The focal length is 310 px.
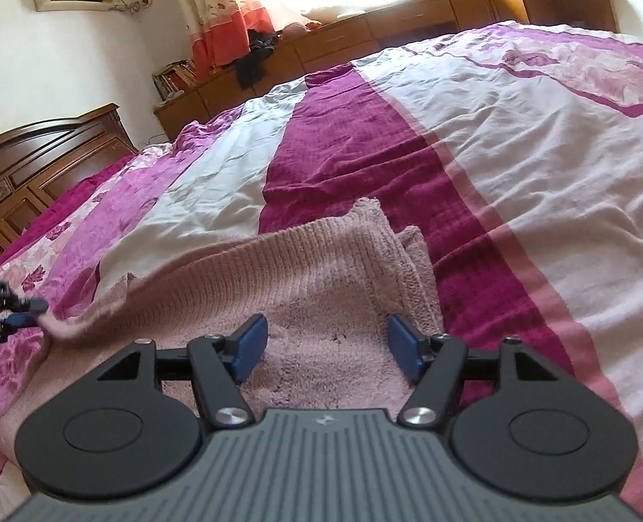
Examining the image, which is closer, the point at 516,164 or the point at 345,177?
the point at 516,164

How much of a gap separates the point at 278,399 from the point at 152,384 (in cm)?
6.6

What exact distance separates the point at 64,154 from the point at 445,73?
1.70 m

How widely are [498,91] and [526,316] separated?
0.33 metres

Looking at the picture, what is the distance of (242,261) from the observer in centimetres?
20.0

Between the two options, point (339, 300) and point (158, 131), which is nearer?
point (339, 300)

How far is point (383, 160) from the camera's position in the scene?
284mm

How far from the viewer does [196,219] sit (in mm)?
364

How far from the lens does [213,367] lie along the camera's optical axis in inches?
3.03

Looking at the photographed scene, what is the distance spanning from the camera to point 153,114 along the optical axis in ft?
6.62

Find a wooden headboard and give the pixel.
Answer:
(51, 150)

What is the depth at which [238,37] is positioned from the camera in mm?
1742

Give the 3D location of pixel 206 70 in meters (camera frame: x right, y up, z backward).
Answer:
(-0.864, 1.403, -1.944)

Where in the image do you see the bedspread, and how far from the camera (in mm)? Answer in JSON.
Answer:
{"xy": [518, 150], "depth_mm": 201}

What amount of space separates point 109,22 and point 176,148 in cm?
176.9

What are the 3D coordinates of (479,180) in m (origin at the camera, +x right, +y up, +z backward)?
(0.112, 0.057, -0.202)

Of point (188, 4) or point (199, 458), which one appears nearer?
point (199, 458)

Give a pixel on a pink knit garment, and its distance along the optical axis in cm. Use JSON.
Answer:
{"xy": [327, 273], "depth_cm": 19.0}

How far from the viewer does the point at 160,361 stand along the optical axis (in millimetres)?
83

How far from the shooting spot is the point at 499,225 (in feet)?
0.54
